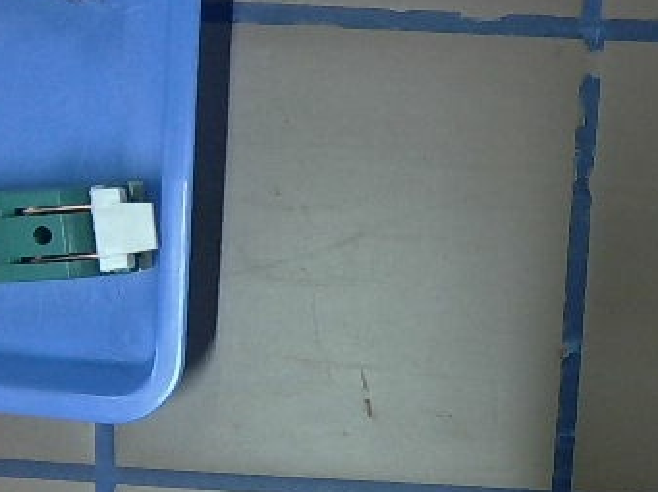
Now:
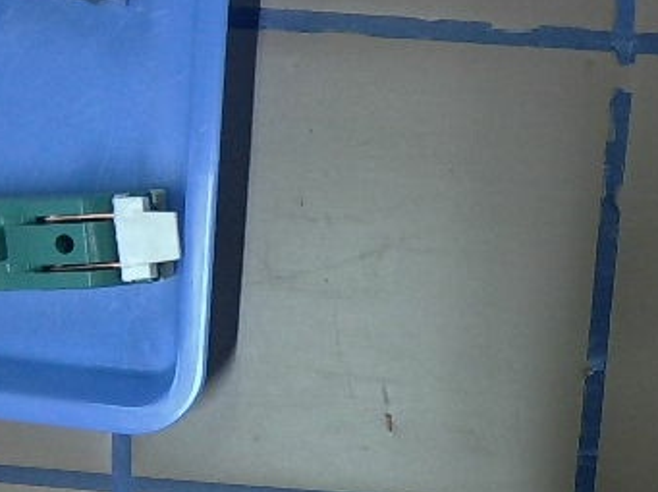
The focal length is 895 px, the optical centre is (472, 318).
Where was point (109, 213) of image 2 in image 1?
[85, 204]
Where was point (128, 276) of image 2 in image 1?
[106, 267]
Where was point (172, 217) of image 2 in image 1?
[149, 207]
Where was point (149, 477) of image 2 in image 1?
[132, 467]
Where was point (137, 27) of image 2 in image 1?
[113, 23]
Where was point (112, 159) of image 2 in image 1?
[90, 153]
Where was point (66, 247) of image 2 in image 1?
[44, 239]
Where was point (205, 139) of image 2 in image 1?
[180, 131]
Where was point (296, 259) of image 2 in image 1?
[273, 248]
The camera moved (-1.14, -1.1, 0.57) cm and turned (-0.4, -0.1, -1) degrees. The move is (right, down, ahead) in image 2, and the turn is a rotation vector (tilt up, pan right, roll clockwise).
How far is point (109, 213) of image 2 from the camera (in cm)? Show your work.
Match in image 1: (85, 204)
Lens distortion: small
Without the rotation = (85, 204) rotated by (0.4, 0.1, 1) degrees = (89, 191)
Disparity in y = 191 - 213 = -22 px
Pixels from centre = 191 - 318 = -127 px
Depth = (focal length · move down - pixels from centre · move ahead) / disparity = (895 · (-1.1) - (-127) · 0.57) / (-22) = (-984.5 - (-72.39)) / (-22) = -912.11 / (-22) = 41.5 cm
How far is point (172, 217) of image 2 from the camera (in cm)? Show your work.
Match in image 1: (149, 207)
Lens distortion: small
Without the rotation = (149, 207) rotated by (0.4, 0.1, 1) degrees = (153, 195)
Disparity in y = 195 - 217 = -22 px
Pixels from centre = 195 - 318 = -123 px
Depth = (focal length · move down - pixels from centre · move ahead) / disparity = (895 · (-1.1) - (-123) · 0.57) / (-22) = (-984.5 - (-70.11)) / (-22) = -914.39 / (-22) = 41.6 cm
